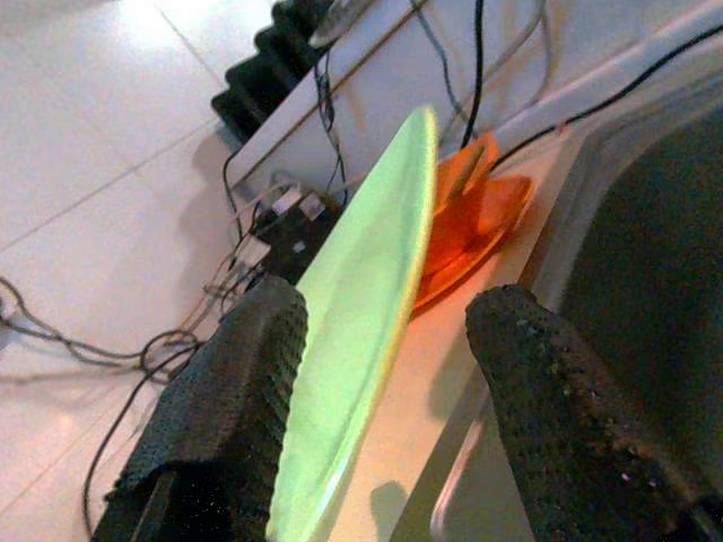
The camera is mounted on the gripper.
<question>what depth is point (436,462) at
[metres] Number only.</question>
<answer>0.228</answer>
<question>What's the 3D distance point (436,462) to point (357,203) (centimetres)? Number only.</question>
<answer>14.1</answer>
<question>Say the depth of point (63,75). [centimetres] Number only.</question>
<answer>78.1</answer>
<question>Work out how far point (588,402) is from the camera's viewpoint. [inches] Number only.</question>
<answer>2.5</answer>
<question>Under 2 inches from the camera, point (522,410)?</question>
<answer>No.</answer>
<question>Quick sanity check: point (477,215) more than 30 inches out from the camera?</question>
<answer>No.</answer>
